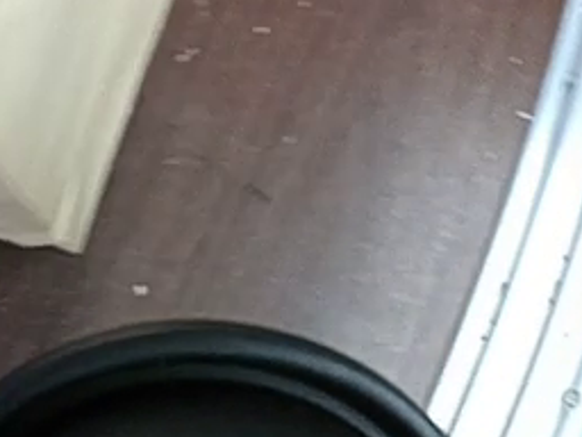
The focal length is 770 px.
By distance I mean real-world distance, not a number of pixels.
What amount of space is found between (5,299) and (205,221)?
106mm

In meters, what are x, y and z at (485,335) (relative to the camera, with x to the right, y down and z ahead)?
(0.102, 0.060, 0.390)

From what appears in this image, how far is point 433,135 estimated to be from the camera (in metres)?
0.40

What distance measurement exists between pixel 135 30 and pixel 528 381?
264mm

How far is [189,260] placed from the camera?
14.65 inches

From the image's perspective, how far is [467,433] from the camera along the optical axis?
1.246 feet

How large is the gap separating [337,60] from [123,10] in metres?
0.15

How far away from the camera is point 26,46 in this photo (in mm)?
175

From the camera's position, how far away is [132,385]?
3.75 inches

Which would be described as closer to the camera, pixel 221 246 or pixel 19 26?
pixel 19 26

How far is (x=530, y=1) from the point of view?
427mm

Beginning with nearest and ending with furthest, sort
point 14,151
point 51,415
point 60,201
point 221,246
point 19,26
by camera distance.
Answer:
point 51,415 → point 19,26 → point 14,151 → point 60,201 → point 221,246

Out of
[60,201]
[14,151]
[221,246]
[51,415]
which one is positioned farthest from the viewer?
[221,246]

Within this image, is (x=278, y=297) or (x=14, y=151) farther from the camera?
(x=278, y=297)

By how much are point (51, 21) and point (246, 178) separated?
0.658 ft

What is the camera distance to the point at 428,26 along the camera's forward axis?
413mm

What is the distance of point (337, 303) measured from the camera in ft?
1.25

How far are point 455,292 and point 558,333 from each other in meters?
0.06

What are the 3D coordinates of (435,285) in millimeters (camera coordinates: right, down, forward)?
(75, 34, 390)

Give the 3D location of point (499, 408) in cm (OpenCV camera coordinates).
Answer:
(11.1, 9.8, 38.4)

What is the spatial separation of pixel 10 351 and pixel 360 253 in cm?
18.1

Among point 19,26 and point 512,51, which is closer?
point 19,26

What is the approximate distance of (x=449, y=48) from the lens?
16.26 inches
